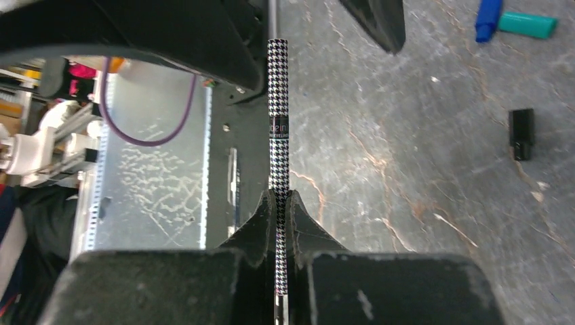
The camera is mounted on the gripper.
Depth to the point at x=425, y=196, please. Roughly is fine. Tell me briefly. -> Roughly 9 inches from the viewpoint.
How far is the point at x=133, y=68 from me, looking through this camera? Roughly is fine. Tell me briefly. -> The camera is 24 inches from the point at x=133, y=68.
What's the distance from my viewpoint to the point at x=177, y=205? Roughly is fine. Tell me briefly. -> The point at x=177, y=205 sits about 17 inches away.
The point at x=425, y=196 and the point at x=133, y=68: distance? Roughly is fine. Tell me briefly. -> Somewhere around 24 inches.
From this vantage point, how far off is the point at x=21, y=99? Roughly is fine. Tell me briefly. -> 112 inches.
Which one is more in the foreground, the point at x=347, y=110 or the point at x=27, y=88? Tell me briefly. -> I'd say the point at x=347, y=110.
how about the point at x=390, y=179, is it farther than 4.1 inches from the camera -> Yes
Next, the distance between the point at x=177, y=205 and the point at x=390, y=179. Roughly is fine. Tell me briefly. -> Best guess: 12 inches.
